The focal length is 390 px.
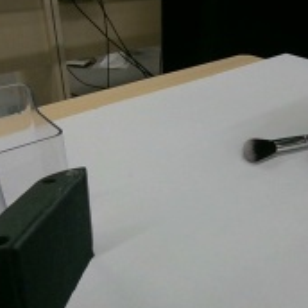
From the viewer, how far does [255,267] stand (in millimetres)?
255

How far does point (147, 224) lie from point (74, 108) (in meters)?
0.288

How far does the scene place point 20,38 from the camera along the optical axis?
1.540 m

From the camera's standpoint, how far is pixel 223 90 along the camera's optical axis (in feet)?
1.789

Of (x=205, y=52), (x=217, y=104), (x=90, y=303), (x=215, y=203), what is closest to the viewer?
(x=90, y=303)

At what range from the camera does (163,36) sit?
4.946 ft

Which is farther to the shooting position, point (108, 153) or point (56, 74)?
point (56, 74)

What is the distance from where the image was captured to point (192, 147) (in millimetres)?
404

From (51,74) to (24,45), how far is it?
0.171 meters

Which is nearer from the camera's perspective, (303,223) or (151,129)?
(303,223)

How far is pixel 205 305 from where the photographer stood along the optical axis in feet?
0.758

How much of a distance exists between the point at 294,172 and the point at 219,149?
0.081m

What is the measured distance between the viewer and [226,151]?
0.397 meters

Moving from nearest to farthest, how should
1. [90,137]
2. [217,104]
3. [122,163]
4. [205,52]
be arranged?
[122,163], [90,137], [217,104], [205,52]

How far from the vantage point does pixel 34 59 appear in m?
1.613

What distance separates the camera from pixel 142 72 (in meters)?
1.944

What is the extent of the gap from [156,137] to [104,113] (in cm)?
8.9

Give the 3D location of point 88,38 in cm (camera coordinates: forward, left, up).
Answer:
(170.4, 27.1, 49.0)

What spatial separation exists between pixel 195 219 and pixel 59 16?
57.77 inches

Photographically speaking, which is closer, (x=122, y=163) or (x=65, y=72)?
(x=122, y=163)

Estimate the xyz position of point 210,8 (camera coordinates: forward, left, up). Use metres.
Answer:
(1.467, -0.216, 0.553)

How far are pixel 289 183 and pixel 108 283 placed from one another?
18.6 centimetres

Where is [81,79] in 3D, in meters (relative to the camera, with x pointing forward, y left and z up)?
(2.052, 0.362, 0.379)
